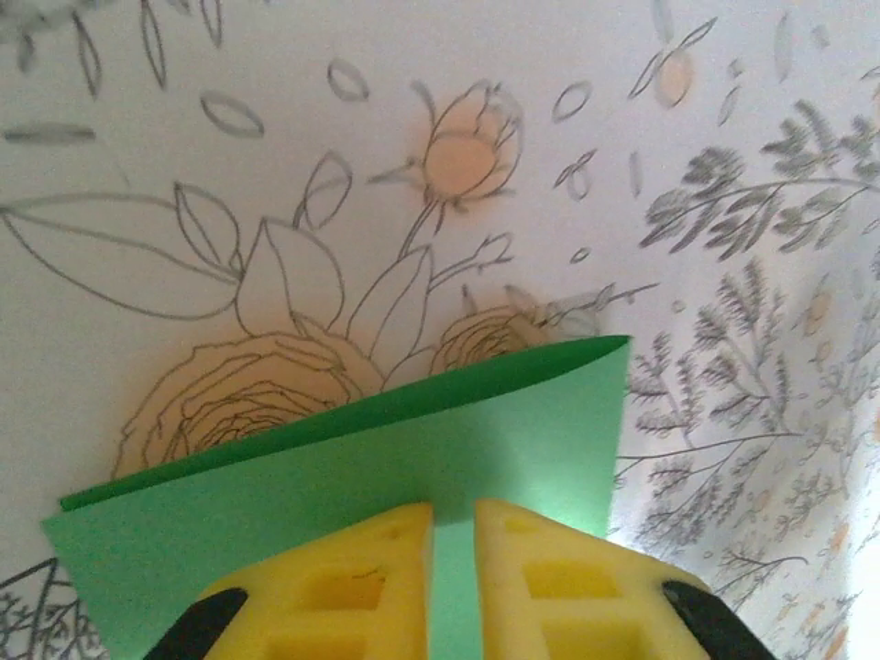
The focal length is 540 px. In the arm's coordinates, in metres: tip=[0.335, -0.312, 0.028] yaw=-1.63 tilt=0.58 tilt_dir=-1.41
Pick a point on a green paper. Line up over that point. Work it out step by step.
Green paper: pixel (520, 426)
Spot straight below the gripper: (443, 514)
Error right in the image ≈ 0.015 m
Error up in the image ≈ 0.014 m
Image right, in the arm's axes = (cos(yaw), sin(yaw)) = (cos(-1.63), sin(-1.63)) = (-0.059, -0.998)
Image up, in the arm's axes = (-sin(yaw), cos(yaw)) = (0.998, -0.059)
Move = error right · image right + error up · image up = 0.015 · (-0.059, -0.998) + 0.014 · (0.998, -0.059) = (0.013, -0.016) m
Goal = tip + move = (0.335, -0.312) + (0.013, -0.016) = (0.348, -0.328) m
Distance to move = √(0.013² + (-0.016)²) = 0.021 m
Already lined up (within 0.02 m)? 0.021 ≥ 0.02, so no
